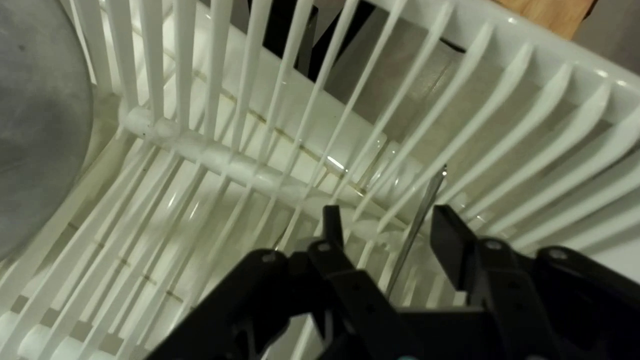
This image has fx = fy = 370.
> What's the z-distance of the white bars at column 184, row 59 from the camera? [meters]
0.167 meters
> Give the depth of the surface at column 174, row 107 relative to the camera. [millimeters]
204 millimeters
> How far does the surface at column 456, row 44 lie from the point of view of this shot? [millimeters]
128 millimeters
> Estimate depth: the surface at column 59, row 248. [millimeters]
196 millimeters
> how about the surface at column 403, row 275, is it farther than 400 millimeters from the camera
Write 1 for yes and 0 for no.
0
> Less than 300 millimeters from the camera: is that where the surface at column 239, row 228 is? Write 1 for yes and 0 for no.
1
